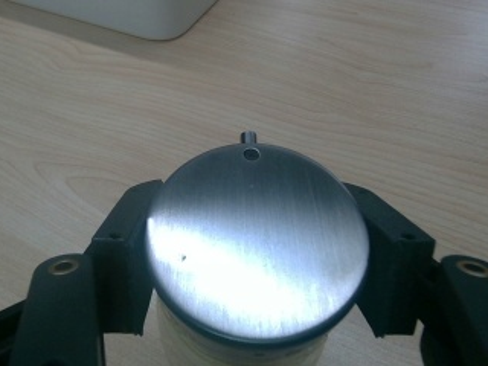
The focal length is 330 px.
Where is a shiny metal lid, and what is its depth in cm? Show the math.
Position in the image: (258, 241)
Edge pixels: (153, 205), (358, 284)
Apparent size = √((358 − 153)² + (284 − 205)²) = 220 px
Actual size ≈ 4.1 cm
Depth = focal length × actual size ÷ apparent size = 330 × 4.1 ÷ 220 = 6.1 cm
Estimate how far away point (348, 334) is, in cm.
16.0
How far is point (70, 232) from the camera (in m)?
0.19
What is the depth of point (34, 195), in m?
0.21
